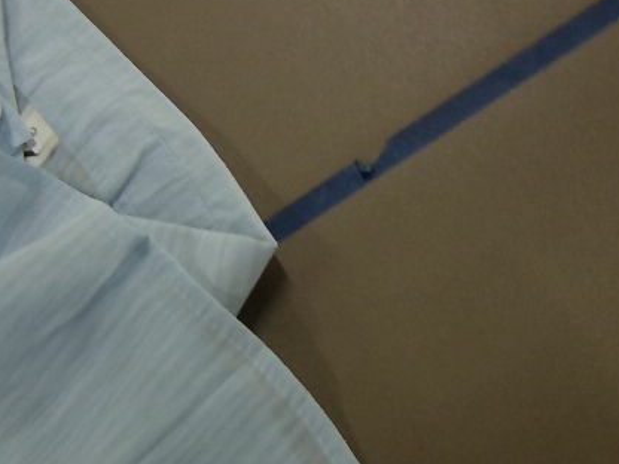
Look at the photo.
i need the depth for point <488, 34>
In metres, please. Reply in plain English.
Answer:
The camera sees point <488, 34> at a depth of 0.240 m.
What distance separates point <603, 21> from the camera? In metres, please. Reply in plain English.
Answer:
Along the camera's viewing axis, point <603, 21> is 0.232 m out.
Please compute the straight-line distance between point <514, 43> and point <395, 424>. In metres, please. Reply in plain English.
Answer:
The distance separating point <514, 43> and point <395, 424> is roughly 0.132 m.
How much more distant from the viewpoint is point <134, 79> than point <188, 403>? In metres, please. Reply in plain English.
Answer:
Point <134, 79> is more remote from the camera than point <188, 403> by 0.044 m.
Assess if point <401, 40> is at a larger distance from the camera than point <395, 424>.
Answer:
yes
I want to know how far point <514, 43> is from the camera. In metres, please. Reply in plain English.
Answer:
Point <514, 43> appears at a camera distance of 0.237 m.
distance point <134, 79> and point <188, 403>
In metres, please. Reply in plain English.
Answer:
Between point <134, 79> and point <188, 403>, the distance is 0.127 m.
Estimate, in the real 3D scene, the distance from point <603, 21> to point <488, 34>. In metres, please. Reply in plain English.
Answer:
The distance from point <603, 21> to point <488, 34> is 0.036 m.
